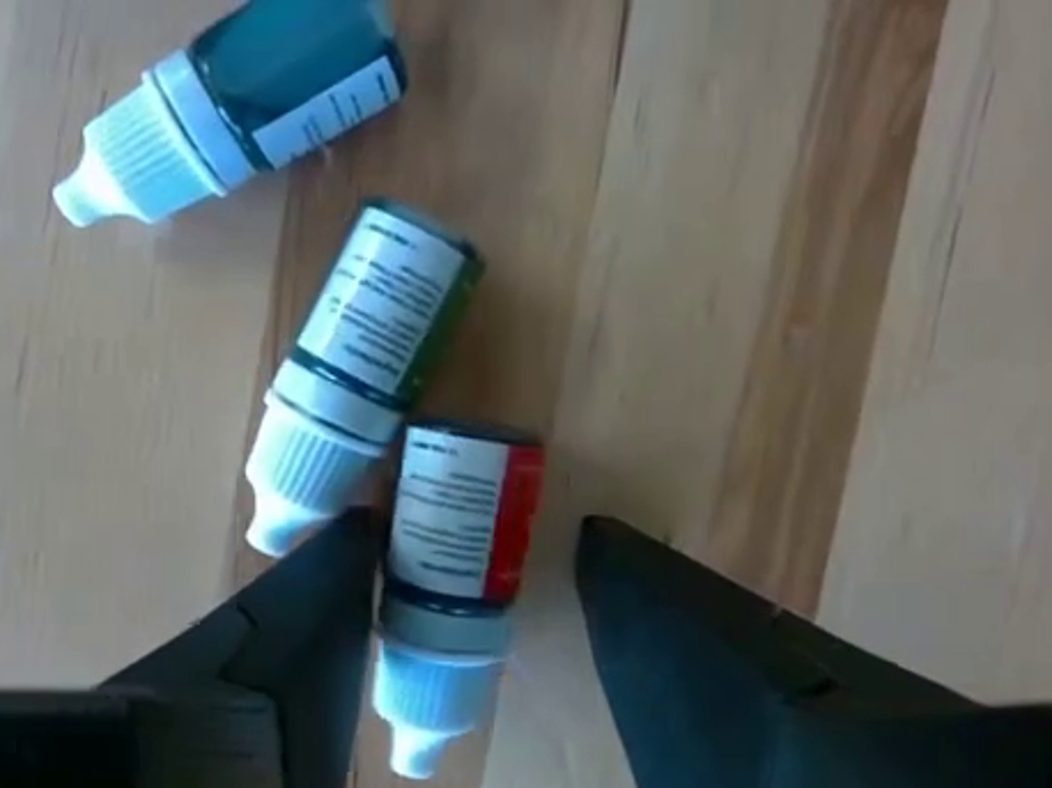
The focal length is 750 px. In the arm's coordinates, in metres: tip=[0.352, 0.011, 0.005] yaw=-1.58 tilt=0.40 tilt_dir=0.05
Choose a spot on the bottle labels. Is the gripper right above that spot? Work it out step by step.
Bottle labels: pixel (455, 511)
Spot straight below the gripper: (494, 549)
Gap right in the image ≈ -0.006 m
Gap up in the image ≈ 0.007 m
Image right, in the arm's axes = (cos(yaw), sin(yaw)) = (cos(-1.58), sin(-1.58)) = (-0.009, -1.000)
Image up, in the arm's axes = (-sin(yaw), cos(yaw)) = (1.000, -0.009)
Move = gap right × image right + gap up × image up = -0.006 × (-0.009, -1.000) + 0.007 × (1.000, -0.009) = (0.007, 0.006) m
New position = tip + move = (0.352, 0.011) + (0.007, 0.006) = (0.359, 0.017) m
Length of the move = √(0.007² + 0.006²) = 0.009 m
Lined up (within 0.02 m)? 0.009 < 0.02, so yes
